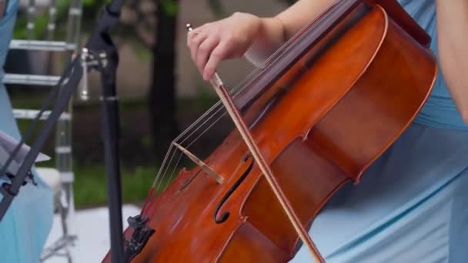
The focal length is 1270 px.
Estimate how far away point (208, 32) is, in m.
2.320
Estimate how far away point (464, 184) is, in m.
2.254
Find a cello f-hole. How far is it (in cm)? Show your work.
Pixel: (232, 191)
Edge pixels: (215, 222), (251, 155)
Size in the image = √((251 − 215)² + (222 − 155)²) = 76 px
Real size ≈ 13.0 cm
Depth = focal length × real size ÷ size in the image = 1270 × 13.0 ÷ 76 = 217.2 cm
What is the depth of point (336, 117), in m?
2.194
